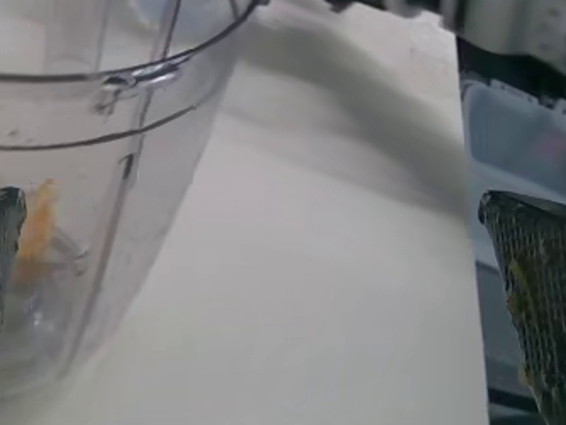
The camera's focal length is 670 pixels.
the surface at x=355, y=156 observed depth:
41 cm.
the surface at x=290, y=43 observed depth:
47 cm.
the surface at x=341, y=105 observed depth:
44 cm.
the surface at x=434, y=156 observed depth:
43 cm.
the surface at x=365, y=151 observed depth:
41 cm.
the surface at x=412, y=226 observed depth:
38 cm.
